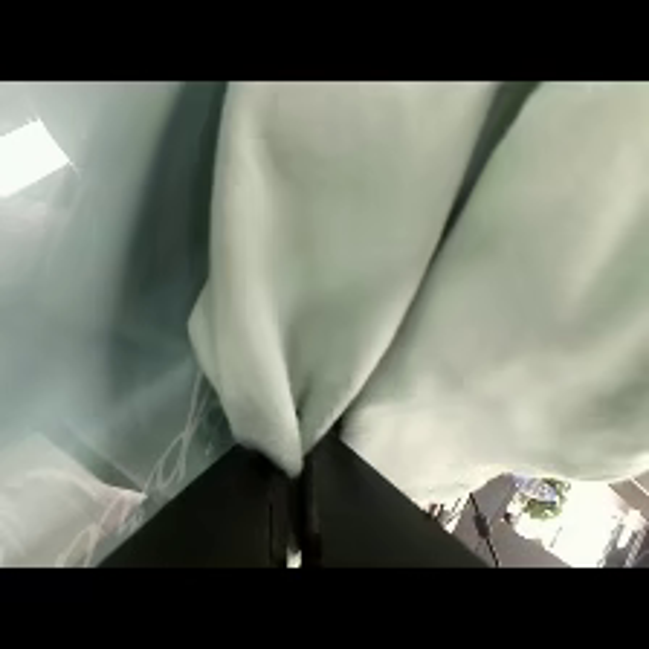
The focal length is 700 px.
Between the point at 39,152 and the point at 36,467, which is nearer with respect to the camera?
the point at 39,152

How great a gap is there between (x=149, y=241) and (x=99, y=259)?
11 mm

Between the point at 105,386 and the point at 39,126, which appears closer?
the point at 39,126

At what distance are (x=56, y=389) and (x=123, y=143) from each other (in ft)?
0.15

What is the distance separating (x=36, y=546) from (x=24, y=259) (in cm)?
6.9

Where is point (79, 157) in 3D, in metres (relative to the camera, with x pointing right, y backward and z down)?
(-0.033, -0.104, -0.027)

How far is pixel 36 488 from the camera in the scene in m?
0.14

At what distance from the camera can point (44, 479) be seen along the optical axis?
136 mm

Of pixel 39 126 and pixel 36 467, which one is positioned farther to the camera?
pixel 36 467

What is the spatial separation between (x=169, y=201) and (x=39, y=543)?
0.251ft

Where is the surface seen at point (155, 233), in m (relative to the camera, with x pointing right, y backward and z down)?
(-0.027, -0.126, -0.019)

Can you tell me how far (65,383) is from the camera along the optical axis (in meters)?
0.13

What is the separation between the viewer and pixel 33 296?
110mm

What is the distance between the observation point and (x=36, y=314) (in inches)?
4.43

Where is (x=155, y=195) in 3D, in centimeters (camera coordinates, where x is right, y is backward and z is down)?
(-2.6, -12.2, -2.5)

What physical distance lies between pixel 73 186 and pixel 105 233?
0.01m

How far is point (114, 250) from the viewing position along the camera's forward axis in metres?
0.12

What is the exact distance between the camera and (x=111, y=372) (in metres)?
0.14

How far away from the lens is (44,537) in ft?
0.48

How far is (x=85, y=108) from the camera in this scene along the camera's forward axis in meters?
0.10

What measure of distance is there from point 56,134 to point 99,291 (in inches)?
1.22
